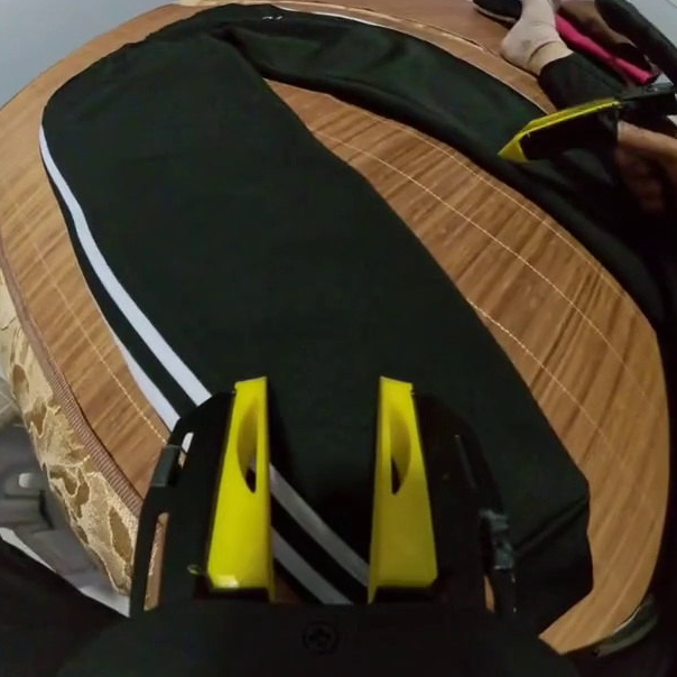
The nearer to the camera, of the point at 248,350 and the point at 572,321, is the point at 248,350.
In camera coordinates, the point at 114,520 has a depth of 16.9 centimetres.
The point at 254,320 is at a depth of 21.7 centimetres.
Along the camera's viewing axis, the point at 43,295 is 23.4 centimetres out.
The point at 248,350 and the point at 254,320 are 2.3 centimetres apart.
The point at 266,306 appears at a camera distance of 22.2 centimetres.
